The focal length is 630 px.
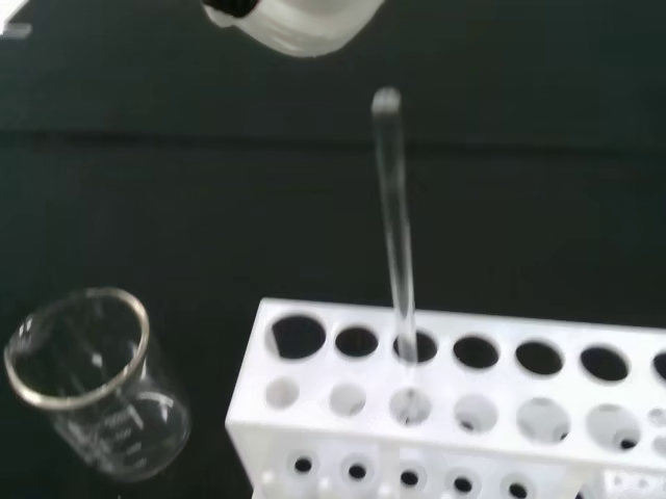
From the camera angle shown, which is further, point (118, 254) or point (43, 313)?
point (118, 254)

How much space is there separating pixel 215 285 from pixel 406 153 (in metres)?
0.197

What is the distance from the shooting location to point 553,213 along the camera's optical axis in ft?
1.560

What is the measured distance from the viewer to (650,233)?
17.95 inches

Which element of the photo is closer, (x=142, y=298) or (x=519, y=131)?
(x=142, y=298)

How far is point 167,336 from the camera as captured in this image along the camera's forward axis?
1.395 ft

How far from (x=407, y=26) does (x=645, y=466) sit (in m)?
0.526

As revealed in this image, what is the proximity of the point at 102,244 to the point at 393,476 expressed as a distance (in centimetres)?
29.6

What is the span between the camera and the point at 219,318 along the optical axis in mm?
431

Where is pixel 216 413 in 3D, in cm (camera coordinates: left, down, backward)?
(7.1, 9.9, -38.5)

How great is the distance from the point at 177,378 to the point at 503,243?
243 mm

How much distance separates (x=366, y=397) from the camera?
11.30 inches

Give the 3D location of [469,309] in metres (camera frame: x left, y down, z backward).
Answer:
(-0.089, 0.039, -0.422)

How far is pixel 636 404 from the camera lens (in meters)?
0.276

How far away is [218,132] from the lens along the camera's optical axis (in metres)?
0.571

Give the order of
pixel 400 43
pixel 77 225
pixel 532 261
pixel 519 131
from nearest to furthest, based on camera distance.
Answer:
1. pixel 532 261
2. pixel 77 225
3. pixel 519 131
4. pixel 400 43

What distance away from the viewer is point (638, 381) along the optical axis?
283mm

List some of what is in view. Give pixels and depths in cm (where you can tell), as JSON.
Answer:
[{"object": "clear glass rod", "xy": [395, 229]}, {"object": "small empty glass beaker", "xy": [94, 385]}, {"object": "white test tube rack", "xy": [437, 416], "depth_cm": 27.8}]
